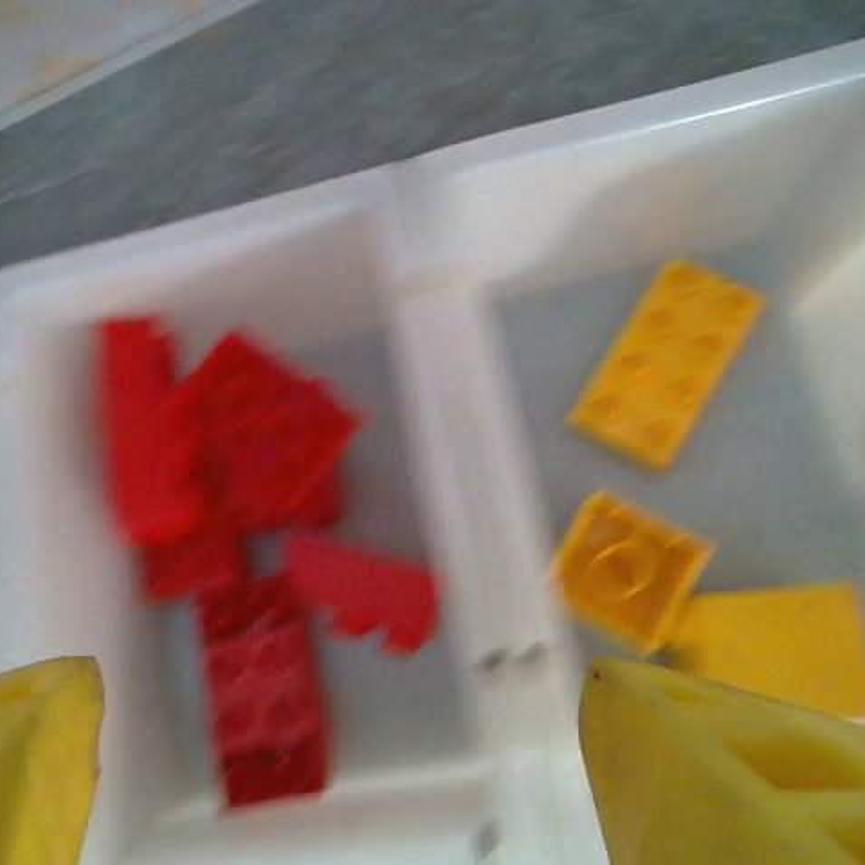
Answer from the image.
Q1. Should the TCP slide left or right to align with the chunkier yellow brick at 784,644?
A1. right

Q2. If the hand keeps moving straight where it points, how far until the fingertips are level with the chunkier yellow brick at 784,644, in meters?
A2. 0.063

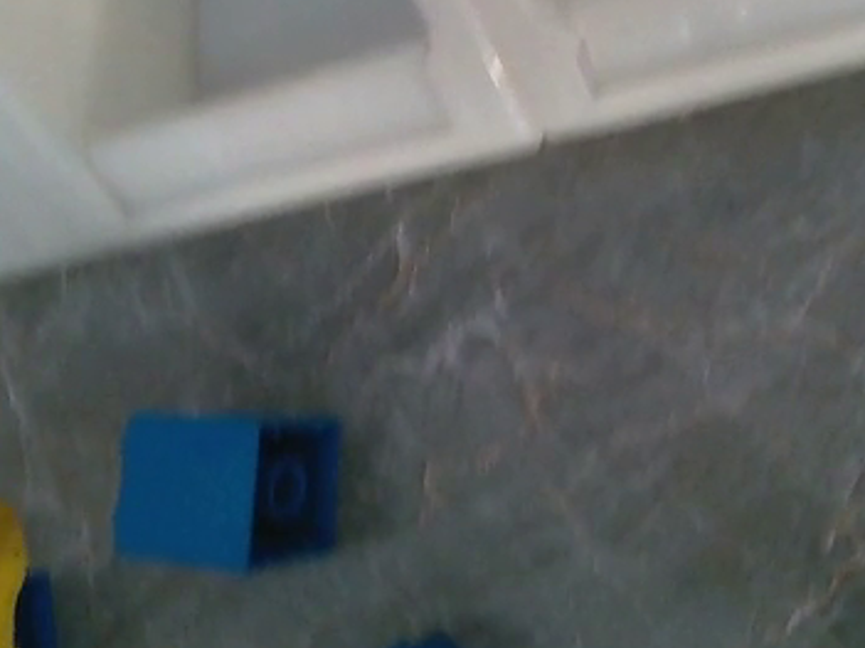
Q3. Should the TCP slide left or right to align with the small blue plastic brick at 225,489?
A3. left

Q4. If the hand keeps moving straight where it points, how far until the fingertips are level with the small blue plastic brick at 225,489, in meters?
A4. 0.089

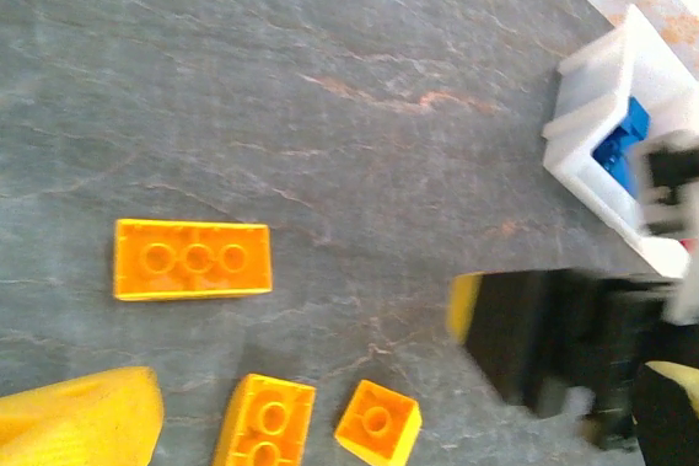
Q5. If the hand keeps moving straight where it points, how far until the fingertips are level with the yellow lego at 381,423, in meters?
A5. 0.102

